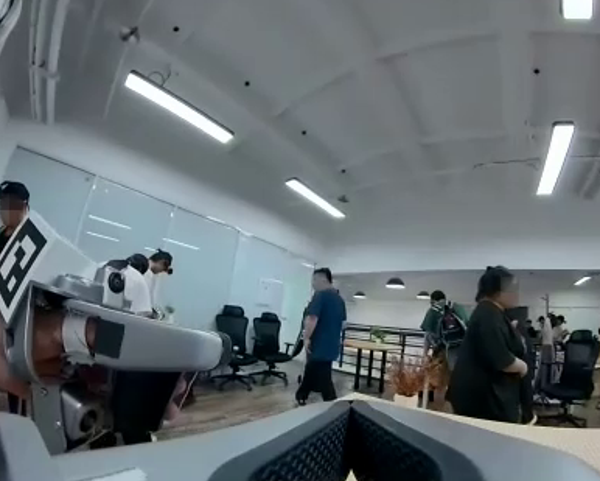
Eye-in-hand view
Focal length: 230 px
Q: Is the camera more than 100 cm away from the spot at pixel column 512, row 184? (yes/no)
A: Yes
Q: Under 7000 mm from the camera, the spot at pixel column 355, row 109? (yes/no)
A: Yes
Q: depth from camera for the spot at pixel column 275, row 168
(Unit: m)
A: 4.148 m
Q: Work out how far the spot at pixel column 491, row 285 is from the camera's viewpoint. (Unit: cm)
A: 111.2 cm
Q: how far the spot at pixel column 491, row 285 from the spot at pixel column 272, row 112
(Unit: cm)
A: 318.3 cm
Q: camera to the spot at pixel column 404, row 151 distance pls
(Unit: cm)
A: 324.1 cm
